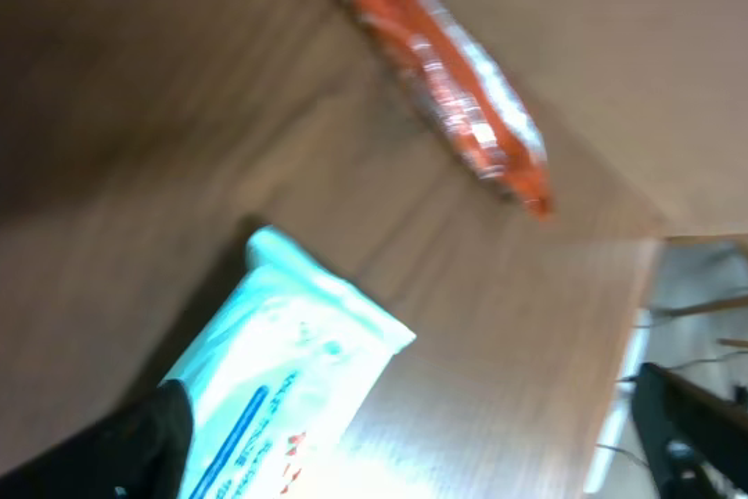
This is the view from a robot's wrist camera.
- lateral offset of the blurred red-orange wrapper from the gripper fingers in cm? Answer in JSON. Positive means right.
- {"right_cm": 2.6}
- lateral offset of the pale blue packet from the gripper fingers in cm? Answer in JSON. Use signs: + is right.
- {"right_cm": -5.1}
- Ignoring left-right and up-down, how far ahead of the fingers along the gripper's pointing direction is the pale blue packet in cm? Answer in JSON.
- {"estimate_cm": 8.1}
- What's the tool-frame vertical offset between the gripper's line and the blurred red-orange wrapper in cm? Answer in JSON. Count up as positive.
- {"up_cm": 5.0}
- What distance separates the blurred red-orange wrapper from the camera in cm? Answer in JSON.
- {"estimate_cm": 24.9}
